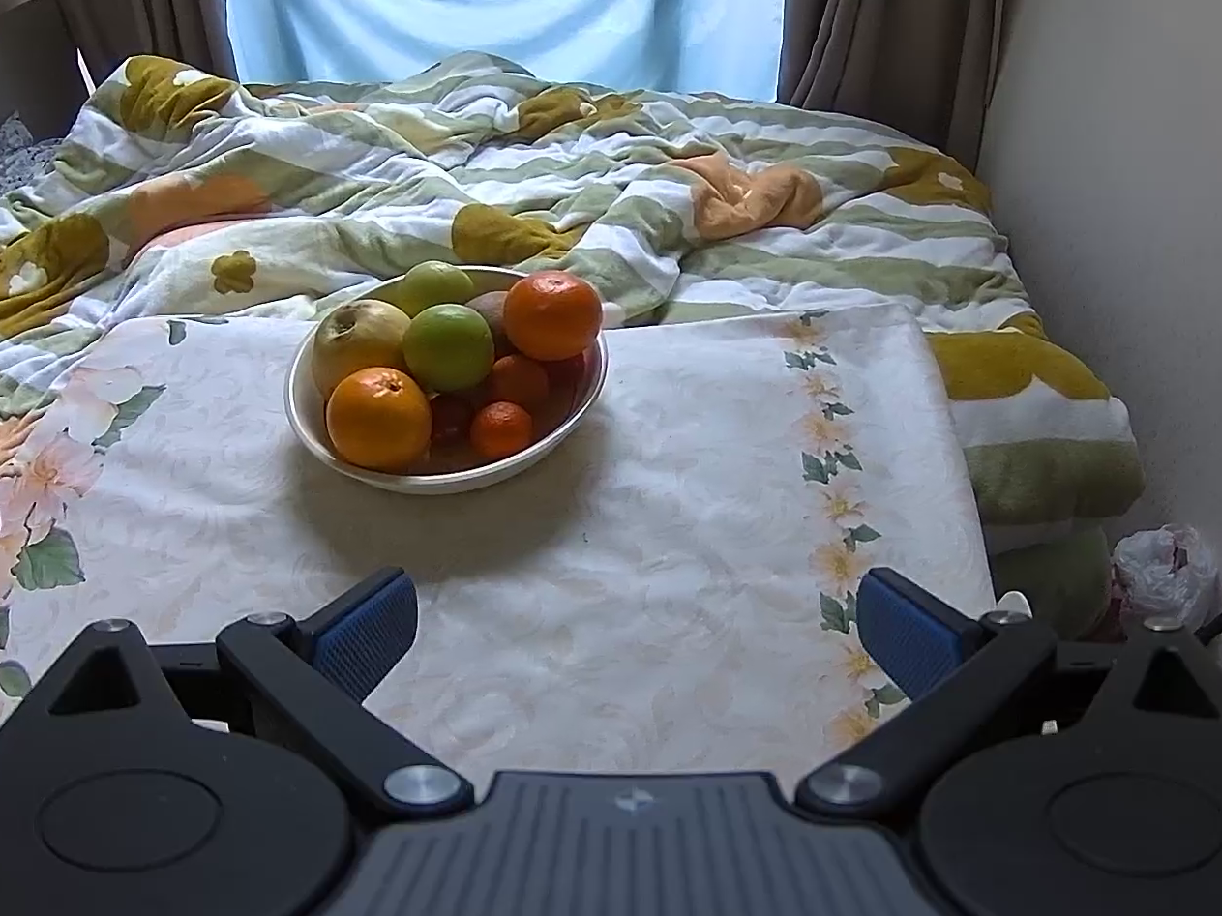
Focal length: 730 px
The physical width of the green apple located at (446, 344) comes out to 5.1 centimetres.
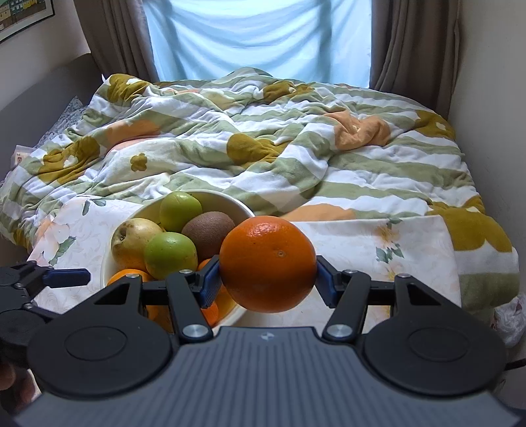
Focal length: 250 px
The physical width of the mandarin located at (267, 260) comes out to 4.9 centimetres.
